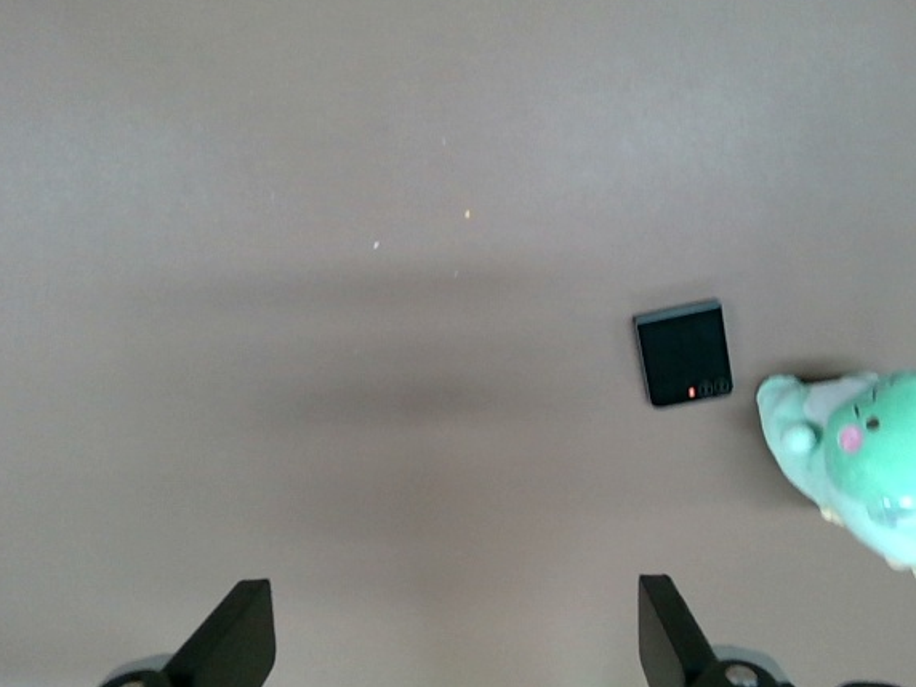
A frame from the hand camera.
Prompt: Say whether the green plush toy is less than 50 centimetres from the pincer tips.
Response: Yes.

